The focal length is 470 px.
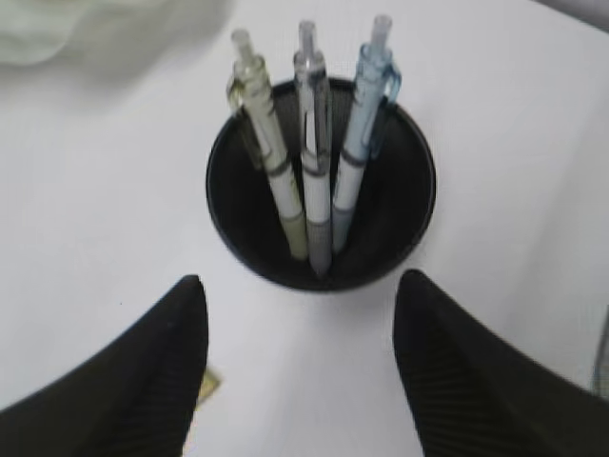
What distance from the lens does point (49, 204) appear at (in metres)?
0.265

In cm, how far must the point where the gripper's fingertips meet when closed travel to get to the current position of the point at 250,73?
7.4

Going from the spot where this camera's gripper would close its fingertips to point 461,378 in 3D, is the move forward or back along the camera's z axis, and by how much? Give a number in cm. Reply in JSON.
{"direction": "back", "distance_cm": 4.4}

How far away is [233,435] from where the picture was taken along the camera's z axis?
244mm

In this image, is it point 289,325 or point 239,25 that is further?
point 239,25

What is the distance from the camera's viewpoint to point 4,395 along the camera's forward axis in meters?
0.253

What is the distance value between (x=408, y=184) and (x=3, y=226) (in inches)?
8.89

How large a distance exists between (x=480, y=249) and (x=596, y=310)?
66 millimetres

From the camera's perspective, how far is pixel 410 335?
0.106m

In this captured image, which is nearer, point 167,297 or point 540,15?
point 167,297

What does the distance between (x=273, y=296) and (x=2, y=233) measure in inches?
6.19

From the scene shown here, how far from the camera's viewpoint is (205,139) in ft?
0.869

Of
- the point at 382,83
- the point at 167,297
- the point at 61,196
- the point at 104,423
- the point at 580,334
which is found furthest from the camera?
the point at 61,196

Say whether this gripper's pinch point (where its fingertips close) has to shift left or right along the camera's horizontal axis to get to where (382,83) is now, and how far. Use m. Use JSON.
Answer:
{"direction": "right", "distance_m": 0.024}

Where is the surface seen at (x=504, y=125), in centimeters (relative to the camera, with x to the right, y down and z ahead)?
(11.0, -4.7, 26.0)

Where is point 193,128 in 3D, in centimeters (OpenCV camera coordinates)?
(-6.4, -4.7, 26.6)

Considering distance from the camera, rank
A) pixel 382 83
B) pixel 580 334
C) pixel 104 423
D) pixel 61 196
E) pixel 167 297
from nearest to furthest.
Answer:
pixel 104 423 → pixel 167 297 → pixel 382 83 → pixel 580 334 → pixel 61 196

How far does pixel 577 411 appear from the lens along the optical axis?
0.208 ft

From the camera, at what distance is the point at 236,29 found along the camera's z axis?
0.278 meters

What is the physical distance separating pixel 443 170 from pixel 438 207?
0.80 inches

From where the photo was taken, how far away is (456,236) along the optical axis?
253mm

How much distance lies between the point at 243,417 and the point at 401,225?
0.134 metres

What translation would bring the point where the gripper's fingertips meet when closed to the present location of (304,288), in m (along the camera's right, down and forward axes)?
(0.001, 0.004, 0.055)

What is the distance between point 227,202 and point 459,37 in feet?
0.560

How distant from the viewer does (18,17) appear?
291 mm

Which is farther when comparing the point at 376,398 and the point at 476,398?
the point at 376,398

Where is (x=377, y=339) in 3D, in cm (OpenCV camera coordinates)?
(3.7, 6.8, 24.7)
